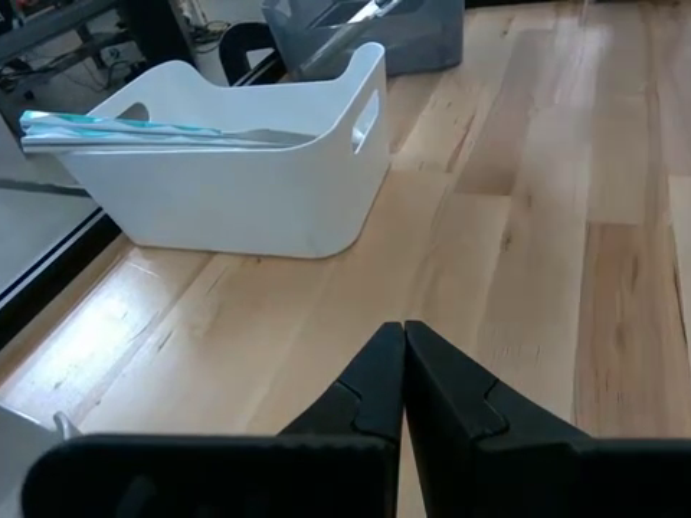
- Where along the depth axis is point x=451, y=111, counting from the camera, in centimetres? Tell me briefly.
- Looks like 38.9 centimeters.
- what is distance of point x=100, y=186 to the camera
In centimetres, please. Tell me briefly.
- The camera is 29.9 centimeters from point x=100, y=186.
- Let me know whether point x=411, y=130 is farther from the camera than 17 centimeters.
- yes
